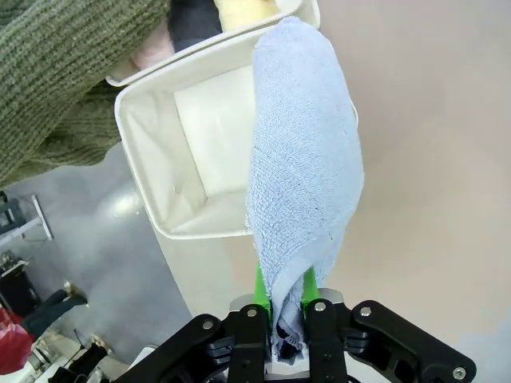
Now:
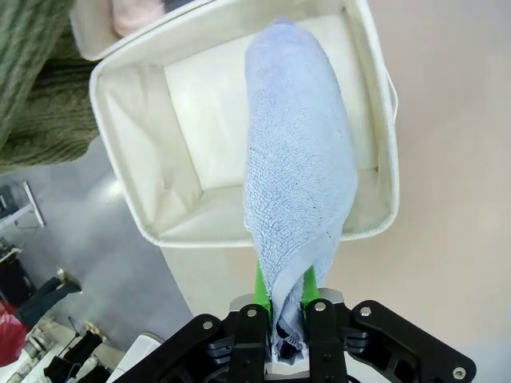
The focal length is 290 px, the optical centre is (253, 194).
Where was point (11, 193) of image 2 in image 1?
[19, 206]
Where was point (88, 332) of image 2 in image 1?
[93, 344]
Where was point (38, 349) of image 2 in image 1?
[42, 361]
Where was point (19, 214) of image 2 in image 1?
[27, 227]
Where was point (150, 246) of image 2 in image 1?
[157, 258]
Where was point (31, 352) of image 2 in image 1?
[35, 364]
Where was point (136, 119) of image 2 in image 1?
[152, 135]
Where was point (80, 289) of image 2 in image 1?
[86, 301]
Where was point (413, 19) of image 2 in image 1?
[380, 46]
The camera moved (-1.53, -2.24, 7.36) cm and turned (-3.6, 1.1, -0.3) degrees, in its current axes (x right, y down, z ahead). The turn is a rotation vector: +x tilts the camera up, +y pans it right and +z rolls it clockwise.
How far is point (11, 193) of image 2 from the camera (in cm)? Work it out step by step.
Same point in image 1: (19, 206)
Lens distortion: too large to triangulate
Estimated depth ≈ 251.9 cm
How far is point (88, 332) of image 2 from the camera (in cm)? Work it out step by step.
Same point in image 1: (93, 344)
Lens distortion: too large to triangulate
Estimated depth ≈ 315.8 cm
